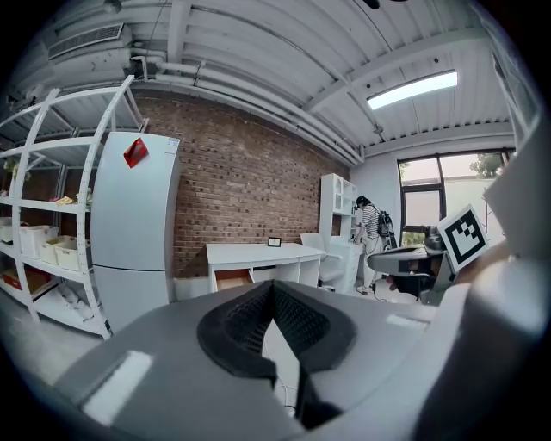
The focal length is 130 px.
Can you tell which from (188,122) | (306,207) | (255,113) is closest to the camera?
(188,122)

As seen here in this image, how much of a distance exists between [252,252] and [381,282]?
272.3 cm

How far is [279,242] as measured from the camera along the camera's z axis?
1.543m

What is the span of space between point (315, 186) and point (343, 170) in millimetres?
1307

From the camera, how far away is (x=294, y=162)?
1991 mm

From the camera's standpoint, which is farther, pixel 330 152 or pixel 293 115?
pixel 330 152

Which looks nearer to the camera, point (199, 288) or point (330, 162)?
point (199, 288)

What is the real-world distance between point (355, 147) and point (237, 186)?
3.085 meters

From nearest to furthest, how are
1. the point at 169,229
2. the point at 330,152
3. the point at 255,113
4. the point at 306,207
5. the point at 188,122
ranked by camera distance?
the point at 169,229 → the point at 188,122 → the point at 255,113 → the point at 306,207 → the point at 330,152

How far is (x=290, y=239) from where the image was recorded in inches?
78.03

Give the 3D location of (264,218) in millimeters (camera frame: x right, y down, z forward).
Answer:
(-138, -26, 1719)

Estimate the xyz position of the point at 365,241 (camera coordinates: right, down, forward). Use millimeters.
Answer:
(1582, 375, 2005)

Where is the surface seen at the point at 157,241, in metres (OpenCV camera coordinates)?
(-0.702, 0.127, 0.615)

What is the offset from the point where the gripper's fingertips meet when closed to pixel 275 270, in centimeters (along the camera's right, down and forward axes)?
(0.3, 61.0, 156.1)

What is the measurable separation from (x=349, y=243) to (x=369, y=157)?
2332 mm

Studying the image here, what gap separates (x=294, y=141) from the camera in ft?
6.503

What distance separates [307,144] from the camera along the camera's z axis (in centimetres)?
217.0

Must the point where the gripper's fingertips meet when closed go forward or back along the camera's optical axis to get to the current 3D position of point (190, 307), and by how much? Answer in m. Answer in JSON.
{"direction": "back", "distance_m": 0.047}

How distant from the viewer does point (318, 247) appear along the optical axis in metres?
1.969

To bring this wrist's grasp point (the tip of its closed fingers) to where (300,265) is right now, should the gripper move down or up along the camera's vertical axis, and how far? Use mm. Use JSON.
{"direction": "down", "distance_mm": 415}

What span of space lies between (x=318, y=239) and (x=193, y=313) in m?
2.160

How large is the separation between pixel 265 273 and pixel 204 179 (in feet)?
4.370

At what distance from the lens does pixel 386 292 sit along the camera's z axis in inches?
66.14

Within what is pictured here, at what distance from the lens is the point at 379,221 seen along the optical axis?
1.852m

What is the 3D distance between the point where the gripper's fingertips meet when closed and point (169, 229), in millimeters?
1062

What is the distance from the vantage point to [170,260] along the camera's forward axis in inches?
33.99
